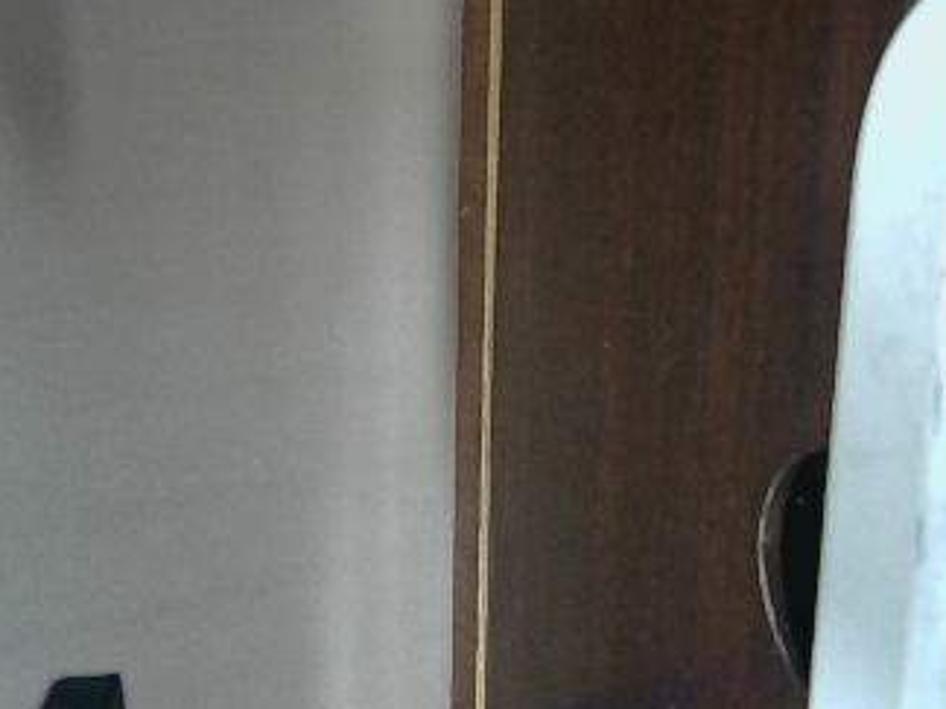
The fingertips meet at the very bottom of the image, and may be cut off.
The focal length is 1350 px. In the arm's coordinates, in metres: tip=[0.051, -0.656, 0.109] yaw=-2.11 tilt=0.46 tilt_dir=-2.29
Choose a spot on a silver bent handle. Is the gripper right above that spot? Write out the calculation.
Silver bent handle: pixel (915, 474)
Spot straight below the gripper: (237, 416)
Offset right in the image ≈ 0.013 m
Offset up in the image ≈ 0.042 m, after correcting for the viewing angle (in raw pixels, the point is below the landing spot)
Image right, in the arm's axes = (cos(yaw), sin(yaw)) = (cos(-2.11), sin(-2.11)) = (-0.513, -0.858)
Image up, in the arm's axes = (-sin(yaw), cos(yaw)) = (0.858, -0.513)
Move = offset right * image right + offset up * image up = 0.013 * (-0.513, -0.858) + 0.042 * (0.858, -0.513) = (0.029, -0.033) m
New position = tip + move = (0.051, -0.656) + (0.029, -0.033) = (0.080, -0.689) m
Distance to move = sqrt(0.029^2 + (-0.033)^2) = 0.044 m
Lined up (within 0.02 m)? 0.044 >= 0.02, so no
